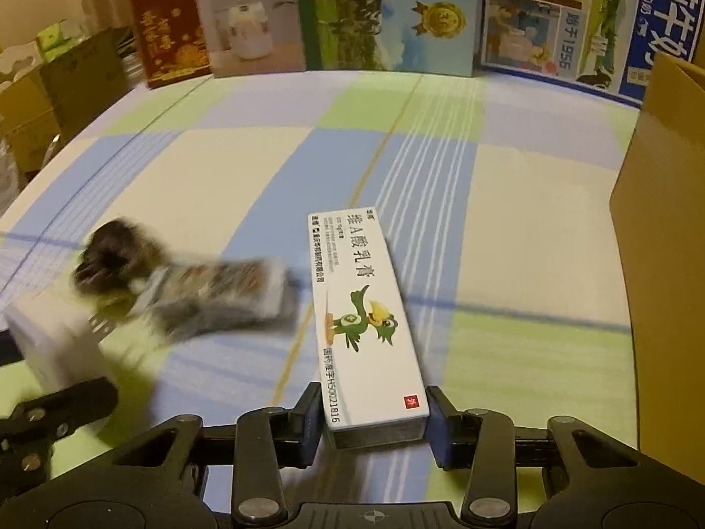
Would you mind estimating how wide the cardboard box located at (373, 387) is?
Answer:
About 0.035 m across.
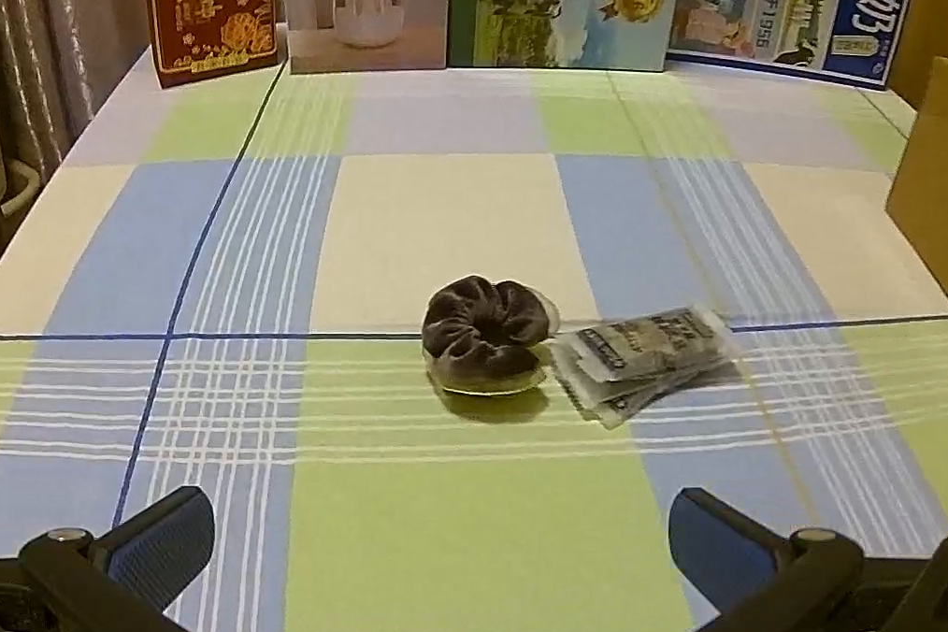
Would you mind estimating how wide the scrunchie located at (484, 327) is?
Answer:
About 0.056 m across.
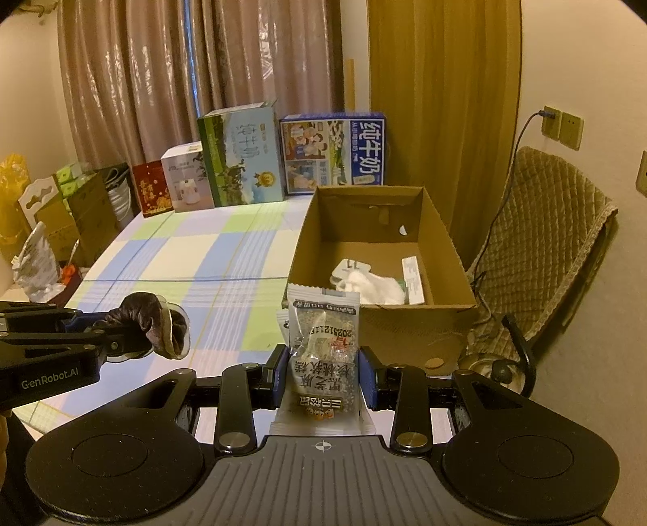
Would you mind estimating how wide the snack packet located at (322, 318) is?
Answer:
About 0.029 m across.
